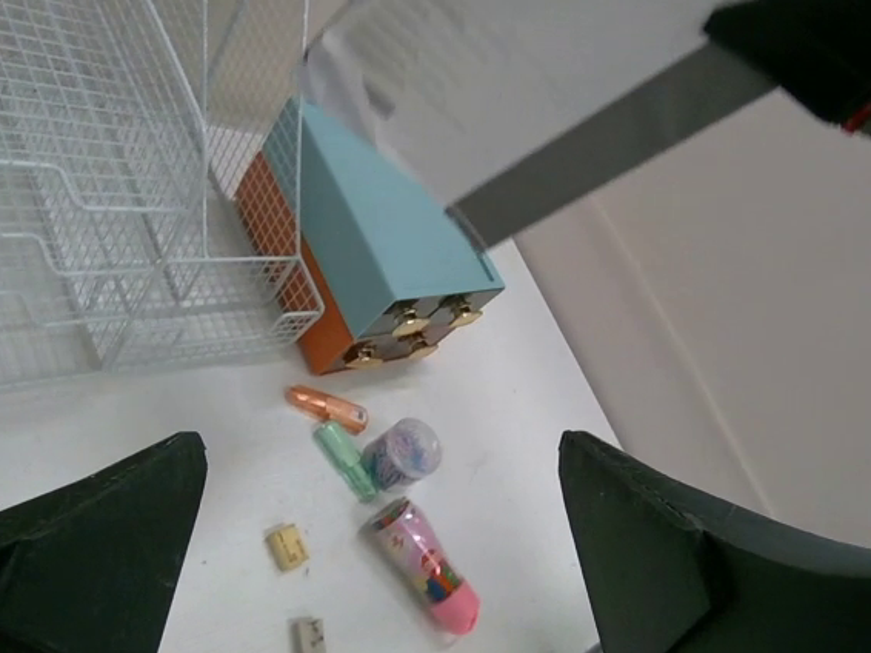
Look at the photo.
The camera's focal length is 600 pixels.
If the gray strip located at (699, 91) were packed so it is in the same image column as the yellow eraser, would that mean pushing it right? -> no
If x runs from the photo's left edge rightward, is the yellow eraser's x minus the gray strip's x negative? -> yes
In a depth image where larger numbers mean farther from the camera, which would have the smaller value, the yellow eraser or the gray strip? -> the gray strip
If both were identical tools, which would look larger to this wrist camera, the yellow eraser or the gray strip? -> the gray strip
